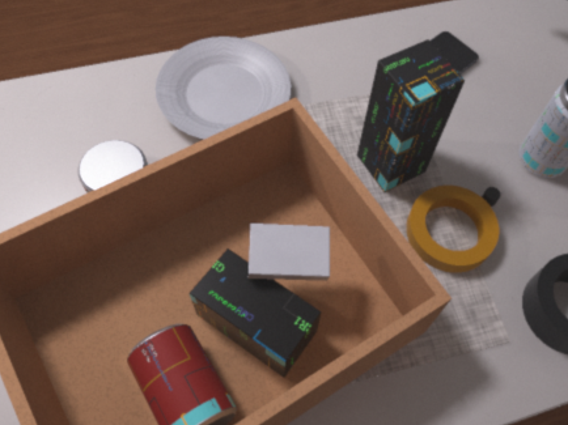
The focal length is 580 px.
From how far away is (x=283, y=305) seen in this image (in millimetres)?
615

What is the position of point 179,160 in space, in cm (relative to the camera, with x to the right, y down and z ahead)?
(-11.5, -5.8, 65.0)

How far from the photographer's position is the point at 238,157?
28.01 inches

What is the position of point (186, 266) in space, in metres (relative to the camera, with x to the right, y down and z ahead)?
(-0.119, 0.066, 0.716)

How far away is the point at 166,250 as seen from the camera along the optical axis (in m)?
0.73

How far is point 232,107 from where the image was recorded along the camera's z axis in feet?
2.73

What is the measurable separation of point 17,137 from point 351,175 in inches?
18.43

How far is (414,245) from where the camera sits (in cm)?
72.5

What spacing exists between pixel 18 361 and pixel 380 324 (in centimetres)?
38.5

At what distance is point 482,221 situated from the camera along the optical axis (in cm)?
73.0

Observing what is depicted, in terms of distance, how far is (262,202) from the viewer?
0.76 m

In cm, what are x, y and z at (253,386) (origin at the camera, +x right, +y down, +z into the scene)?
(-3.4, 19.5, 64.9)

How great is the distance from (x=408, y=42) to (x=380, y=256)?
414 millimetres

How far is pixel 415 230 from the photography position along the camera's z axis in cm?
72.0

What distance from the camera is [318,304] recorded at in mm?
695
